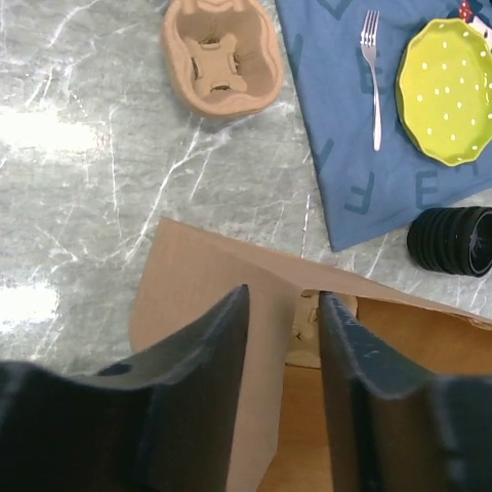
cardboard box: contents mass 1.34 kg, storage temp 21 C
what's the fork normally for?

It's for picking up and eating food.

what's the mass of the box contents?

1.34 kg

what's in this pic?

A gripper's black fingers over an open cardboard box on a grey marbled surface, with a blue cloth, a fork, a green polka-dot plate, a ribbed black cylindrical object and a tan molded container nearby.

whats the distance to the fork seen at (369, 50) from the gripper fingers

45 cm

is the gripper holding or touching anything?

It doesn't look like it's holding anything; the fingers are open at the edge of the cardboard box, and I can't tell if they touch it.

